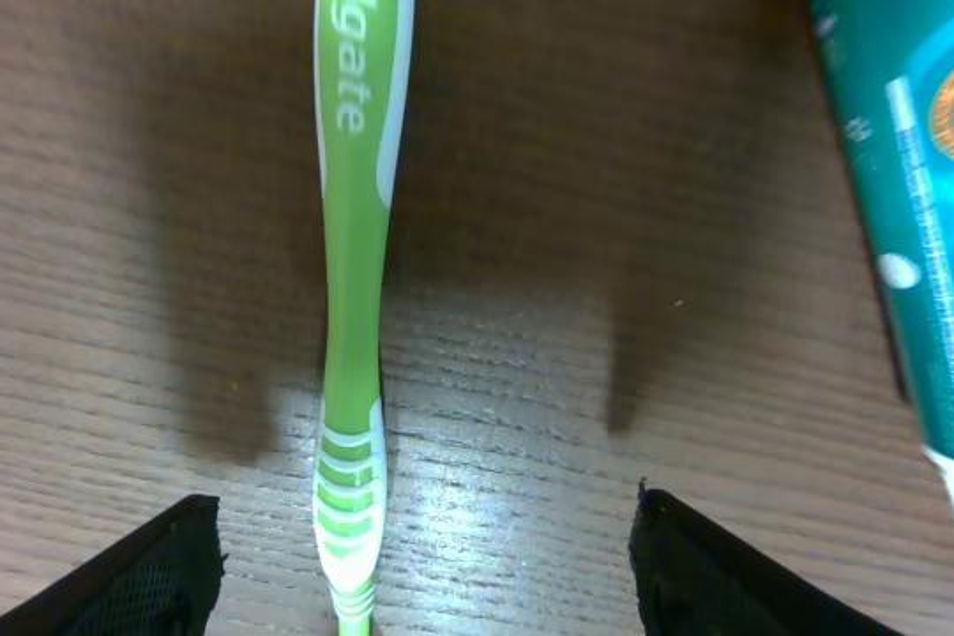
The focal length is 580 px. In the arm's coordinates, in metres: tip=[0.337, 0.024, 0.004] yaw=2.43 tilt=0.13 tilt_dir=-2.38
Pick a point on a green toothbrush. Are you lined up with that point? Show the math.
Green toothbrush: pixel (357, 484)
Where the gripper would land: (408, 466)
Gap right in the image ≈ -0.009 m
Gap up in the image ≈ 0.000 m
Image right, in the arm's axes = (cos(yaw), sin(yaw)) = (cos(2.43), sin(2.43)) = (-0.757, 0.653)
Image up, in the arm's axes = (-sin(yaw), cos(yaw)) = (-0.653, -0.757)
Move = gap right · image right + gap up · image up = -0.009 · (-0.757, 0.653) + 0.000 · (-0.653, -0.757) = (0.007, -0.006) m
Goal = tip + move = (0.337, 0.024) + (0.007, -0.006) = (0.344, 0.018) m
Distance to move = √(0.007² + (-0.006)²) = 0.009 m
Lined up (within 0.02 m)? 0.009 < 0.02, so yes
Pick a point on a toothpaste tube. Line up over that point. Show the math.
Toothpaste tube: pixel (894, 43)
Where the gripper would land: (408, 466)
Gap right in the image ≈ 0.061 m
Gap up in the image ≈ 0.073 m
Image right, in the arm's axes = (cos(yaw), sin(yaw)) = (cos(2.43), sin(2.43)) = (-0.757, 0.653)
Image up, in the arm's axes = (-sin(yaw), cos(yaw)) = (-0.653, -0.757)
Move = gap right · image right + gap up · image up = 0.061 · (-0.757, 0.653) + 0.073 · (-0.653, -0.757) = (-0.094, -0.015) m
Goal = tip + move = (0.337, 0.024) + (-0.094, -0.015) = (0.243, 0.009) m
Distance to move = √((-0.094)² + (-0.015)²) = 0.095 m
Lined up already (within 0.02 m)? 0.095 ≥ 0.02, so no
